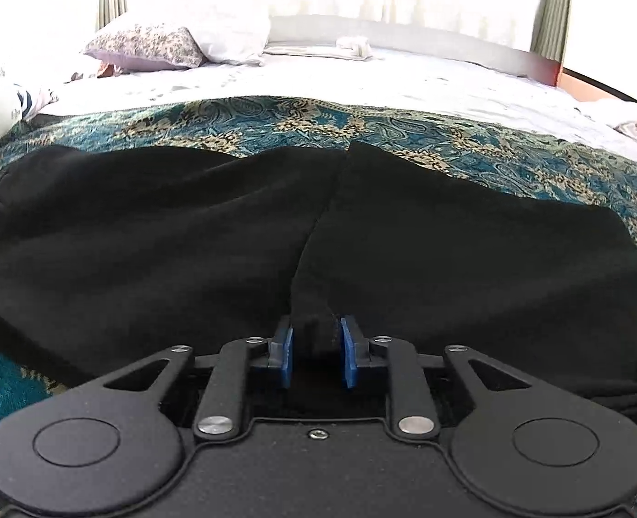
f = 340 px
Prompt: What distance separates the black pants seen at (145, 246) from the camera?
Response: Looks like 191 mm.

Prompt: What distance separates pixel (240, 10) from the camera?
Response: Looks like 822 mm.

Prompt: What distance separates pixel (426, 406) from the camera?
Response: Looks like 67 mm.

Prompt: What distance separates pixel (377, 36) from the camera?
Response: Looks like 1322 mm.

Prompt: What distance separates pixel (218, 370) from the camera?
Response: Looks like 82 mm.

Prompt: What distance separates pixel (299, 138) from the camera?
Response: Looks like 371 mm.

